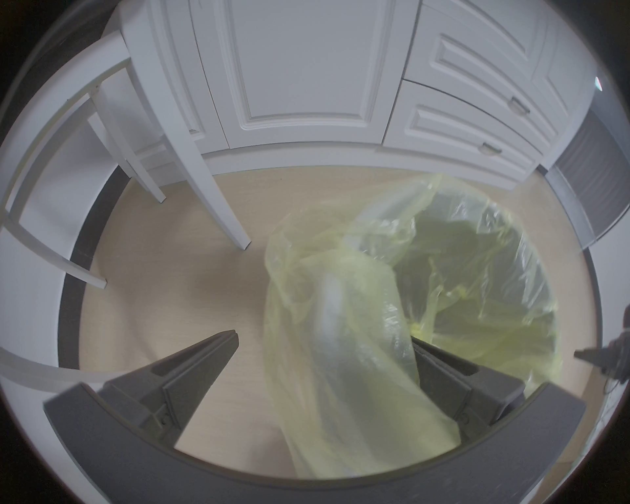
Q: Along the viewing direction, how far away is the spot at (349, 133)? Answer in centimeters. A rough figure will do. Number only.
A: 37
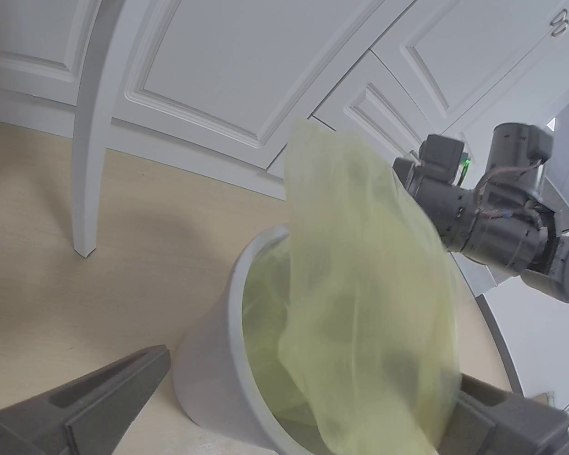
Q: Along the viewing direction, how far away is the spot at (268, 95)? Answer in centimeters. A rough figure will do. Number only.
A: 43
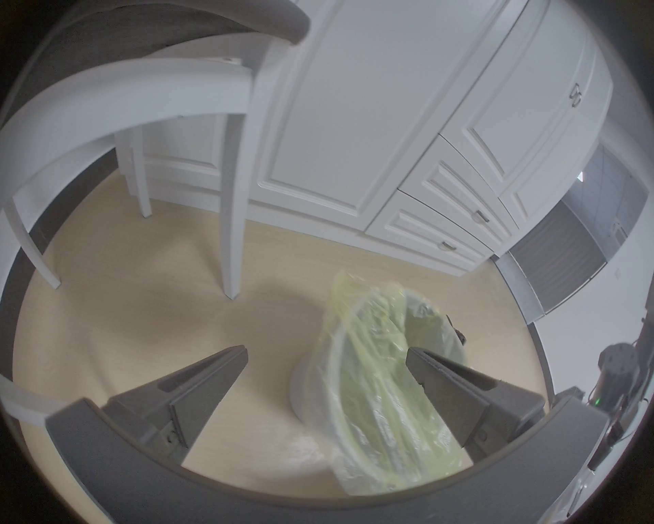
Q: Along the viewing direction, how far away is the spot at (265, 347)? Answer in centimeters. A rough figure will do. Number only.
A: 33
